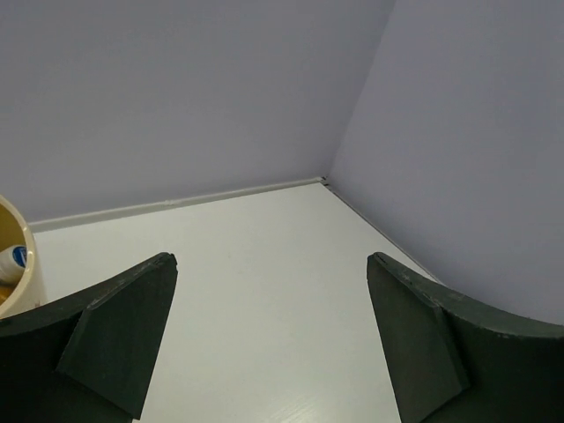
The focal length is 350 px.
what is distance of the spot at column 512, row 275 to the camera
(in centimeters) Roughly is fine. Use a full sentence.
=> The estimated depth of the spot at column 512, row 275 from the camera is 79 cm.
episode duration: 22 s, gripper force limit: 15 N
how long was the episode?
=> 22 s
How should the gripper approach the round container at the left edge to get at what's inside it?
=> Through its open side, avoiding the rim.
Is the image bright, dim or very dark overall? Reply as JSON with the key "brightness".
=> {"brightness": "dim"}
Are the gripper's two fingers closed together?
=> No, there is a wide gap between them.
